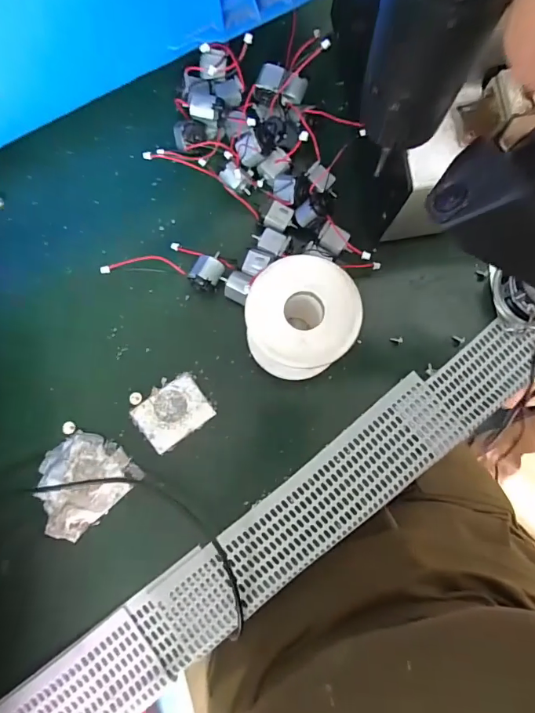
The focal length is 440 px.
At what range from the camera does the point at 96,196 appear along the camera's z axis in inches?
12.39

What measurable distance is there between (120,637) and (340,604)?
0.14 m

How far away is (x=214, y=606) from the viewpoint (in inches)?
10.78

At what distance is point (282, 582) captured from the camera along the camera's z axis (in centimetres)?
27.6

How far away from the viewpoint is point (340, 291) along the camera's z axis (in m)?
0.24

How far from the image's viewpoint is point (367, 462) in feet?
0.95

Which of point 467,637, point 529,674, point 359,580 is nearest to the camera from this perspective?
point 529,674

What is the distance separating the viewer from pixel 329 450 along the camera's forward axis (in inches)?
11.50

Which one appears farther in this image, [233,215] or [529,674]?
[233,215]

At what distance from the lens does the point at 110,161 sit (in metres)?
0.32

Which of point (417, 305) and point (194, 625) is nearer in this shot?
point (194, 625)

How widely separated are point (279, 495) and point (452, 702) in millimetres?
141

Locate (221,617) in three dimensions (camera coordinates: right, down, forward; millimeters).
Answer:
(-29, 163, 272)

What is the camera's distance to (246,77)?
0.30 metres

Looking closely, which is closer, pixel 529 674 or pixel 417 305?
pixel 529 674

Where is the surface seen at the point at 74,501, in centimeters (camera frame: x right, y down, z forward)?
(-12.5, 9.3, 28.1)

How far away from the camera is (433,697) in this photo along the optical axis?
172 millimetres

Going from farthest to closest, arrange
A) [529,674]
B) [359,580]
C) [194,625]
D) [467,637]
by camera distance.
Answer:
1. [359,580]
2. [194,625]
3. [467,637]
4. [529,674]

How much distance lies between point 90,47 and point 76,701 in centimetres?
40.4

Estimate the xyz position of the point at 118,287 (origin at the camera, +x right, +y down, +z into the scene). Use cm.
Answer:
(-10.4, -4.8, 30.5)

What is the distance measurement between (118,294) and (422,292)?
215mm

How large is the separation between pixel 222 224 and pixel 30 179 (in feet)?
0.47

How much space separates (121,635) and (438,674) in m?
0.19
